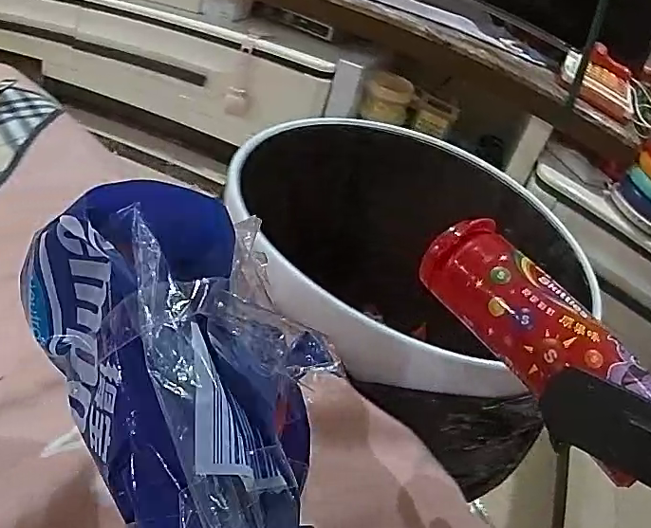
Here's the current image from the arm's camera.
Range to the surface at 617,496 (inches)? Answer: 28.7 inches
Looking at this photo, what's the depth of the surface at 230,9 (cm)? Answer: 112.8 centimetres
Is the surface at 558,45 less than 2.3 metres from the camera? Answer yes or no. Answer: yes
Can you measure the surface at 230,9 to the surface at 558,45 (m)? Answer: 0.656 metres
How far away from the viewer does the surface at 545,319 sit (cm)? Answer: 15.4 centimetres
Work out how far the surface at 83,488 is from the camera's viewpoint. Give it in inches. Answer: 6.2 inches
